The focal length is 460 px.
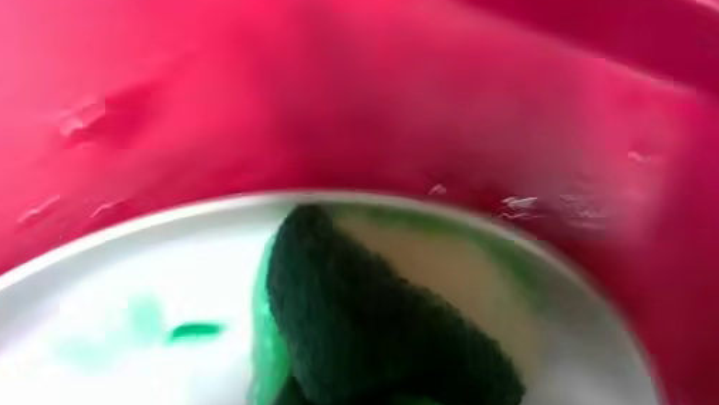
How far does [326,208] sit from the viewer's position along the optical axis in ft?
0.312

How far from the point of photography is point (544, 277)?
0.119 meters

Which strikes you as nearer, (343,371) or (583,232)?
(343,371)

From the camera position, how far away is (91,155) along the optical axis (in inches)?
3.18

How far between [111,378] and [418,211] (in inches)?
2.88

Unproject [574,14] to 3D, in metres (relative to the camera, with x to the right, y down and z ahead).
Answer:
(0.045, -0.039, 0.101)

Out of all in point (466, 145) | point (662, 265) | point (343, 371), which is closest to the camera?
point (343, 371)

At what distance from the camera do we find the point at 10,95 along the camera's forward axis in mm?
75

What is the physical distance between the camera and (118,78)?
80mm

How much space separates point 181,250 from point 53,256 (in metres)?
0.023

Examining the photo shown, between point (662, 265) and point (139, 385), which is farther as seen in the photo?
point (662, 265)

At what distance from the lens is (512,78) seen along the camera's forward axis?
0.341 ft

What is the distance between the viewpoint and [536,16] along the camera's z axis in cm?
10.0

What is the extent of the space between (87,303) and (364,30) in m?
0.075

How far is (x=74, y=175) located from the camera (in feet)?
0.264

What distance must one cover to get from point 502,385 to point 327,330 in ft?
0.207

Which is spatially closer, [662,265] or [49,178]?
[49,178]

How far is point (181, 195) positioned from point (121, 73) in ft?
0.078

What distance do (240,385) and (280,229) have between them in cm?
3.6

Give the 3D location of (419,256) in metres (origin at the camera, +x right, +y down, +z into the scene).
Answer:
(0.014, 0.012, 0.105)

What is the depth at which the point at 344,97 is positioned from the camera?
93mm

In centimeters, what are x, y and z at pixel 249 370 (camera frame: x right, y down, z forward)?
(-2.4, 3.6, 9.6)

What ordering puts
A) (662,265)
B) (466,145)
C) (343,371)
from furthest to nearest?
(662,265) > (466,145) > (343,371)
